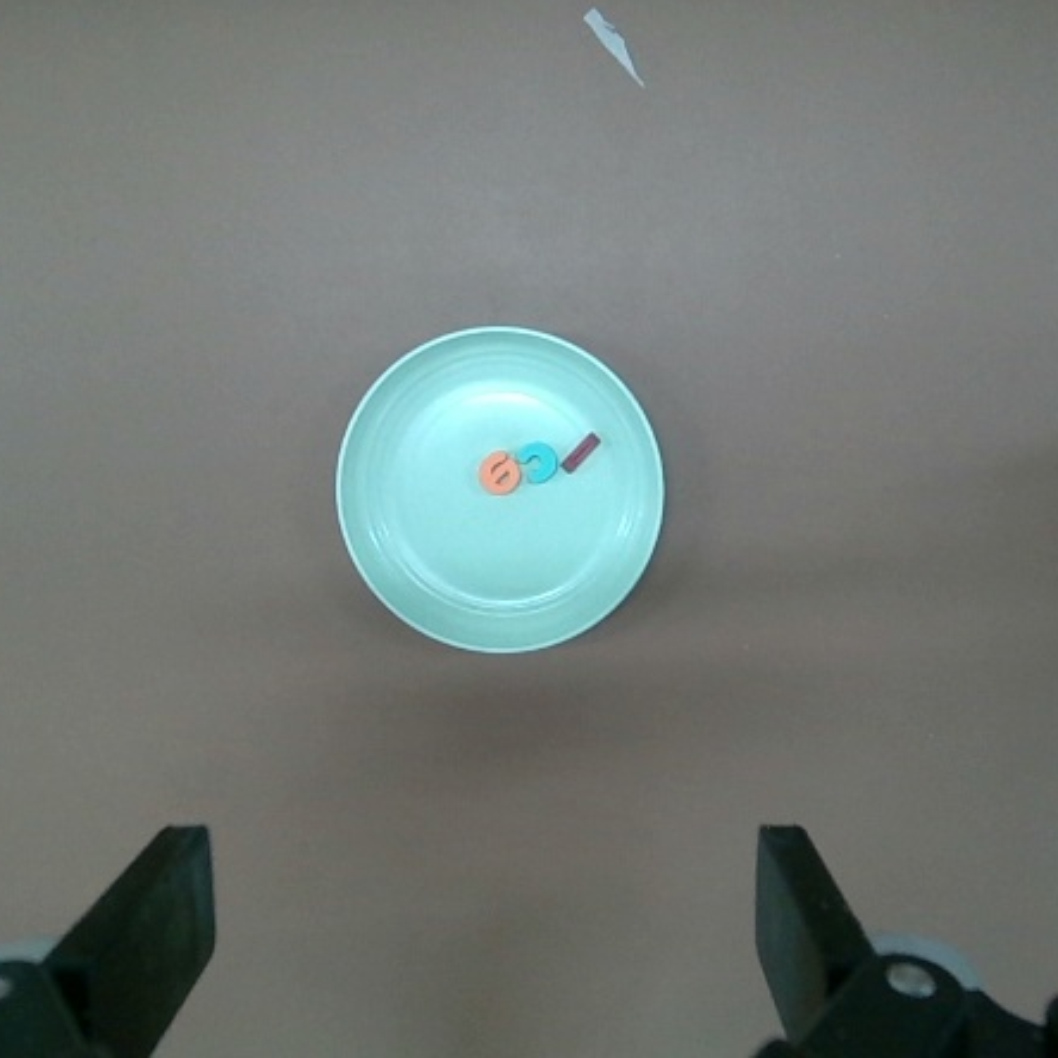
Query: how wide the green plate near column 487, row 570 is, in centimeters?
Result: 19.7
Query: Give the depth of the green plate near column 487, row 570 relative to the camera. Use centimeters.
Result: 57.9
